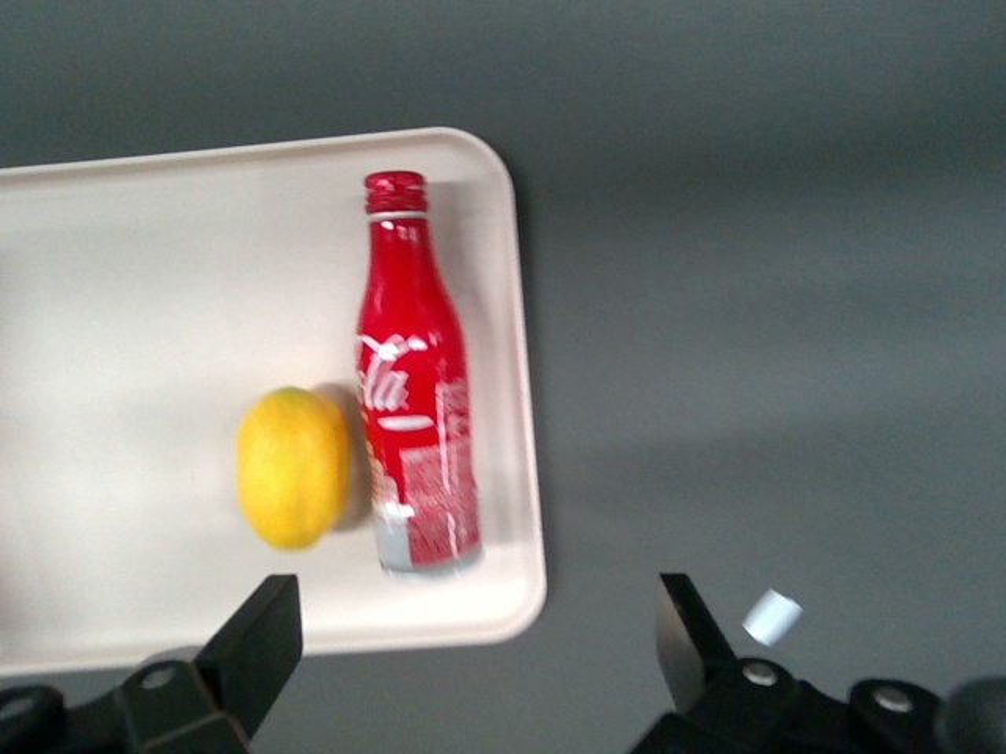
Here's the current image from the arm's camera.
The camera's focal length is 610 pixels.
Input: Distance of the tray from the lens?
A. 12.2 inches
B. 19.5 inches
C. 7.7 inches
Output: A
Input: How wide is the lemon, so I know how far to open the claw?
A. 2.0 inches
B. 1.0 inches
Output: A
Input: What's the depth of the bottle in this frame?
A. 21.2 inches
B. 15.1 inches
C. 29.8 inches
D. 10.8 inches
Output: D
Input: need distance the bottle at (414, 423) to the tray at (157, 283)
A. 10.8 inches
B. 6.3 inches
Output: B
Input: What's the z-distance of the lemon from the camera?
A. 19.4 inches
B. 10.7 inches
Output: B
